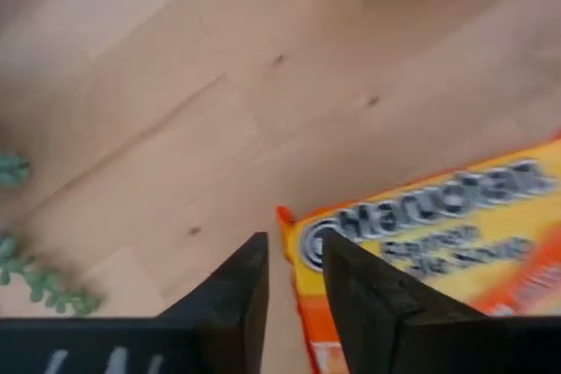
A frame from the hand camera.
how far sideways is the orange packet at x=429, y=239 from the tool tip 2.1 inches to the right
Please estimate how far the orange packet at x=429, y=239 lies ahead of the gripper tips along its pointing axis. 0.7 inches
